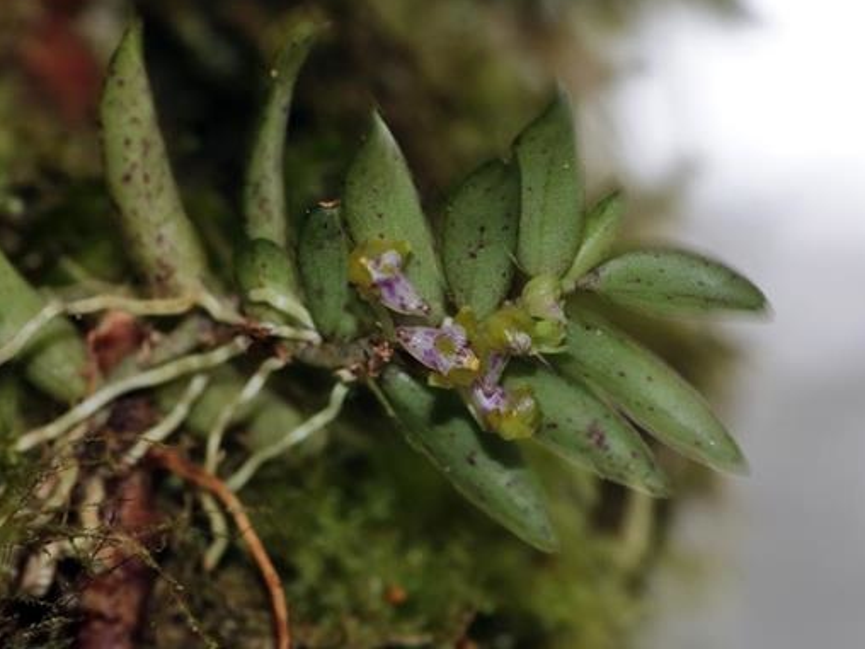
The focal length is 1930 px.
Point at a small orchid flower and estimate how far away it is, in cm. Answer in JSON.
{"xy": [385, 276], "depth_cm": 11.7}
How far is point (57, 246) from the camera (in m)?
0.16
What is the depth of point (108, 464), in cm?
12.8
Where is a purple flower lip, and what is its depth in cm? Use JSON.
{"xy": [440, 348], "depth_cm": 11.7}
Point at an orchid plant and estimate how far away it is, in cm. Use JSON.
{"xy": [377, 310], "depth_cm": 12.0}
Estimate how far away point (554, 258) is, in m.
0.12
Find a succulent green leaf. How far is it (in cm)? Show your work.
Position in the image: (145, 176)
Endpoints: (125, 33), (176, 295)
Size in the image = √((176 − 125)² + (295 − 33)²) = 267 px
Actual size ≈ 1.8 cm
Distance = focal length × actual size ÷ size in the image = 1930 × 1.8 ÷ 267 = 13.0 cm
